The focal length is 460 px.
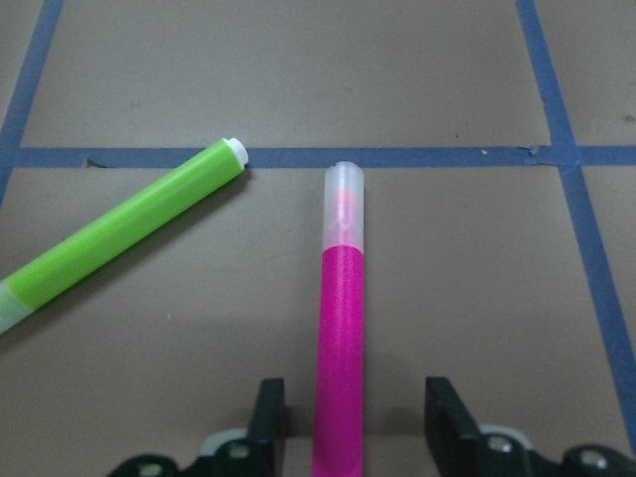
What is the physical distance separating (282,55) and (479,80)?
9.4 cm

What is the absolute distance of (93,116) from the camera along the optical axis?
0.680ft

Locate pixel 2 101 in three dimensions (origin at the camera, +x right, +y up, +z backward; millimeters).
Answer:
(-146, 63, -211)

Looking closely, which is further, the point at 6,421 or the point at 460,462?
the point at 6,421

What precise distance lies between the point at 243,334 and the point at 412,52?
154 mm

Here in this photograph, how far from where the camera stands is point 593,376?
161 millimetres

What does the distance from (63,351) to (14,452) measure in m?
0.035

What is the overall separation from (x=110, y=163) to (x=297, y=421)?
0.131m

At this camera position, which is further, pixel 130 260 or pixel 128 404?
pixel 130 260

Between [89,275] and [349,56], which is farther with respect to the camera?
[349,56]

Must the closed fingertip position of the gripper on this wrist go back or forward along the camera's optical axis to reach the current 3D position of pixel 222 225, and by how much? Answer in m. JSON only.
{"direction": "forward", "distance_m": 0.025}

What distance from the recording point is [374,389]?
0.523 ft

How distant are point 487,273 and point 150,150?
14.8 cm

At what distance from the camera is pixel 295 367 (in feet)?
0.533

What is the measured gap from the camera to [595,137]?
20.2 centimetres

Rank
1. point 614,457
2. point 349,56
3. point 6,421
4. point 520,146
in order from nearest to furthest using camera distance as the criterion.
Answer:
point 614,457
point 6,421
point 520,146
point 349,56

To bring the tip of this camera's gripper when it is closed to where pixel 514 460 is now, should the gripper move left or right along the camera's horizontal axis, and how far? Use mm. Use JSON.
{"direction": "right", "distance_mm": 32}

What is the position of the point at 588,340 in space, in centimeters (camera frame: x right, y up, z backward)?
(9.7, -3.7, -16.6)

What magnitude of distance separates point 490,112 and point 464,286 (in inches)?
3.33

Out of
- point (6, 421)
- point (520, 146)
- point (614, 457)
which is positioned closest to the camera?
point (614, 457)

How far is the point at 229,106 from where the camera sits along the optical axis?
0.209 m

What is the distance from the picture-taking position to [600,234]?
0.183 metres

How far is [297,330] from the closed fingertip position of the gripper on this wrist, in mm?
32

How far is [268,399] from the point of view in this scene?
0.140 metres

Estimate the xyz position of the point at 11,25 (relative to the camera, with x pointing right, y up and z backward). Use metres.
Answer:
(-0.155, 0.108, -0.231)

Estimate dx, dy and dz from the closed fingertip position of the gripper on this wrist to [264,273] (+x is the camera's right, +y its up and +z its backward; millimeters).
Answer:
(-33, 44, -17)

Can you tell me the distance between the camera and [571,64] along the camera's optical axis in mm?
220
